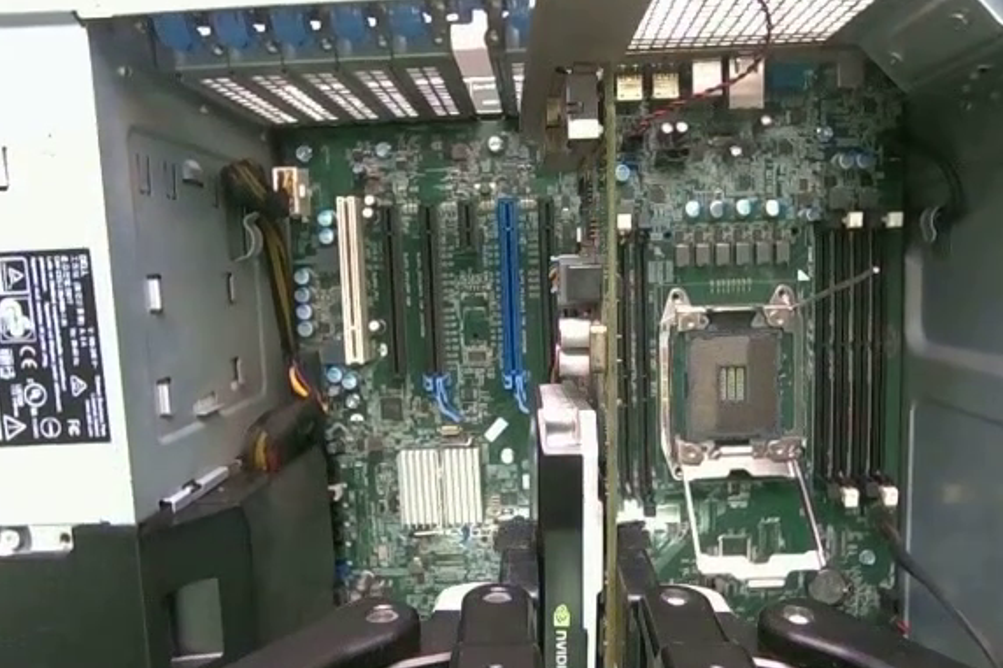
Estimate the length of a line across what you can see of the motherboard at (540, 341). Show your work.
Real span ~ 31.9 cm
Opposite edges: (302, 341), (898, 341)
Span in pixels = 898 - 302 = 596 px
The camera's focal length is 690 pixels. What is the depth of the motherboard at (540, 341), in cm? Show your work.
Depth = focal length * real span / span in pixels = 690 * 31.9 / 596 = 36.9 cm
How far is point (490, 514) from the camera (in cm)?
37.7
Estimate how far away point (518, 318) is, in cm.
36.6
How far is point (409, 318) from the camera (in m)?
0.369
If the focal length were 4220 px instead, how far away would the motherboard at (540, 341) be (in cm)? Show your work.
Depth = focal length * real span / span in pixels = 4220 * 31.9 / 596 = 225.9 cm
